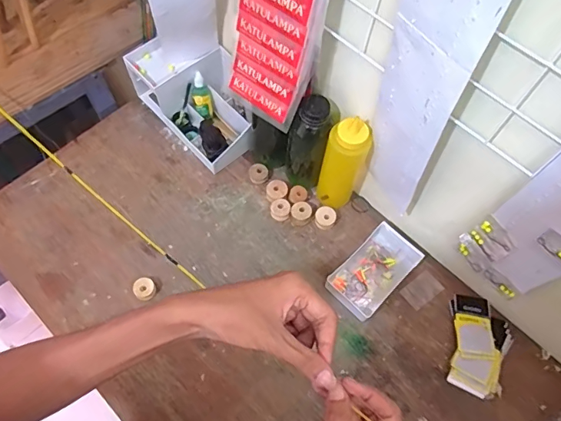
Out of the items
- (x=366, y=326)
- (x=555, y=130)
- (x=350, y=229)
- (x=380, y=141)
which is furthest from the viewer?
(x=350, y=229)

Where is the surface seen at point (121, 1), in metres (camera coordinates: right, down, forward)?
(-0.294, -0.386, 0.824)

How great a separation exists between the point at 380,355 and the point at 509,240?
25.1 centimetres

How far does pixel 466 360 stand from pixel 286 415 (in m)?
0.265

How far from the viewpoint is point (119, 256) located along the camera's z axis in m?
0.706

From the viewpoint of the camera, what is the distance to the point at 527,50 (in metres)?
0.386

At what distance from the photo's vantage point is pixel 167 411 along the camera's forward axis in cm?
61.3

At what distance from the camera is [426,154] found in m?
0.520

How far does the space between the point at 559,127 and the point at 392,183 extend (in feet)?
0.811

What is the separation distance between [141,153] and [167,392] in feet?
1.308

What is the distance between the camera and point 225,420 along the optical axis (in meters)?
0.610

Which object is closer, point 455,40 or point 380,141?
point 455,40

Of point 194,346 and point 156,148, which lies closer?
point 194,346

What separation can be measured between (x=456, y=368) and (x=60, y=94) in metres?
0.773

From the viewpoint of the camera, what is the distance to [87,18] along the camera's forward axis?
31.60 inches

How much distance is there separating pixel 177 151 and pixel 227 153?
0.329ft

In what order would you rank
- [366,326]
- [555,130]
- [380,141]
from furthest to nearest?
[366,326] → [380,141] → [555,130]

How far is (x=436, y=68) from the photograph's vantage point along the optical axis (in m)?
0.437

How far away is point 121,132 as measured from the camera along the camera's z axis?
798 mm

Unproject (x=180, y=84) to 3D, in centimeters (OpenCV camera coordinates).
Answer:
(-17.0, -21.4, 76.2)

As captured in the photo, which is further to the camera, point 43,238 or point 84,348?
point 43,238

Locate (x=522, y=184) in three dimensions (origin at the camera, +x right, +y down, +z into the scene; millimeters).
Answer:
(261, -28, 480)

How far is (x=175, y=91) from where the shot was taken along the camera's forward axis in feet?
2.521
